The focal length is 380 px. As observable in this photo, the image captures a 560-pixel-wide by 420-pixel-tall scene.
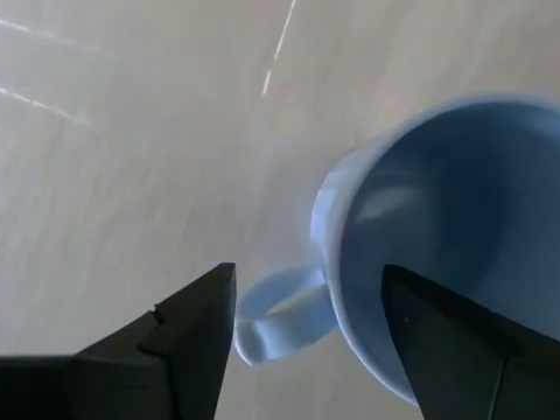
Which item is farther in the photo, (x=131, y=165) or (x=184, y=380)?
(x=131, y=165)

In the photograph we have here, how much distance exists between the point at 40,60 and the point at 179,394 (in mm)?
185

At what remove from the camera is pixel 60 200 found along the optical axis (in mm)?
182

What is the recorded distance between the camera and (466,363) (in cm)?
6.7

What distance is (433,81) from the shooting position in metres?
0.183

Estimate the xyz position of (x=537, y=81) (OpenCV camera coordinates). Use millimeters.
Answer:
(125, -63, 184)

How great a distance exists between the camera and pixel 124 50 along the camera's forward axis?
181 mm

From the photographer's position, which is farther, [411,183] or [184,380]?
[411,183]

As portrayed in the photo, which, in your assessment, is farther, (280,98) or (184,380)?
(280,98)

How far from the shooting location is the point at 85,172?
181 mm

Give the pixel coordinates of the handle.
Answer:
(279, 321)

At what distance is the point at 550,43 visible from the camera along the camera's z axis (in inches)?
7.23

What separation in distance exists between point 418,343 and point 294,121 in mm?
124

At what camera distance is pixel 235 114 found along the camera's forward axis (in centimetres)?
18.2

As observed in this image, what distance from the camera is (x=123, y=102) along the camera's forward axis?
181 mm

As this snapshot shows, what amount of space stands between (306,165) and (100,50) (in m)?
0.113

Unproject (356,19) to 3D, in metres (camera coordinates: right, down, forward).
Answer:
(0.037, -0.092, 0.182)

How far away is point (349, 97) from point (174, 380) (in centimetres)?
15.6
